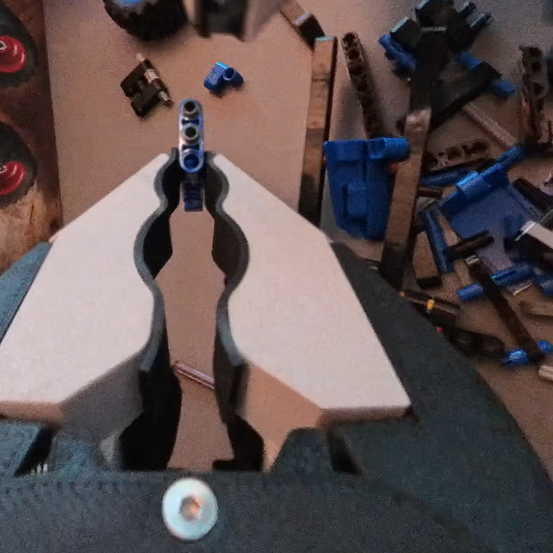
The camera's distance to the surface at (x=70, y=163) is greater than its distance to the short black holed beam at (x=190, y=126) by 13.2 cm.
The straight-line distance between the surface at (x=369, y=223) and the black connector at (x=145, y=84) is 15.0 cm.
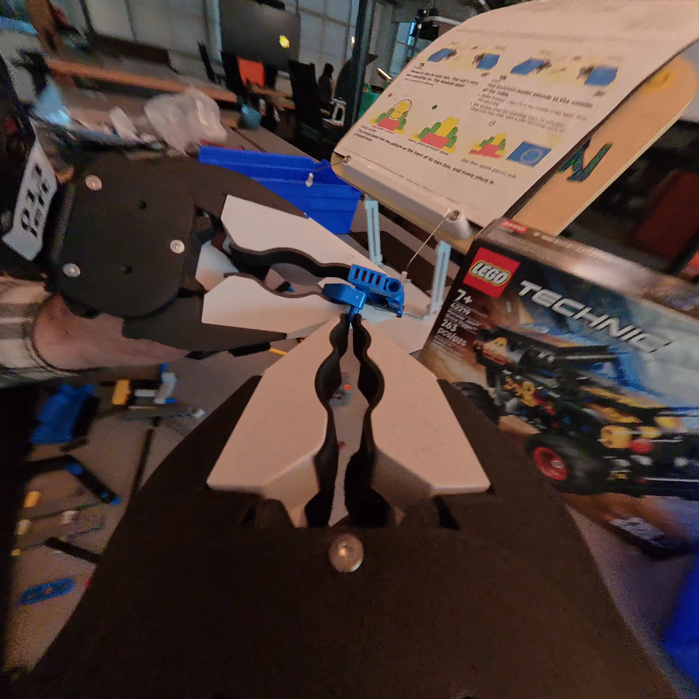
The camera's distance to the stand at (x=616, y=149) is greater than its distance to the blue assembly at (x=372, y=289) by 11.3 cm.
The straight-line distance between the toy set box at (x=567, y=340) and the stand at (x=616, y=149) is 19.3 cm.
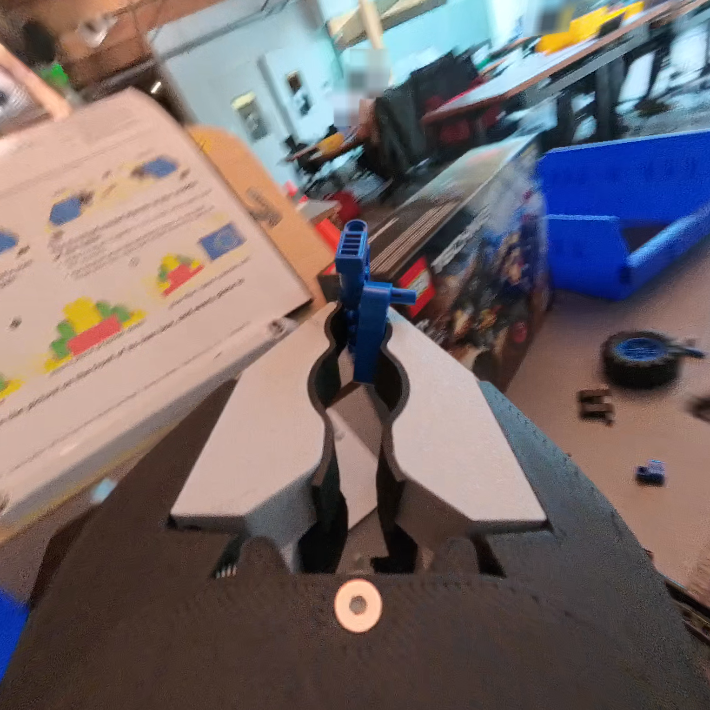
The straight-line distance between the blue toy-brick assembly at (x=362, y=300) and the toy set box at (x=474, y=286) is 21.3 cm.
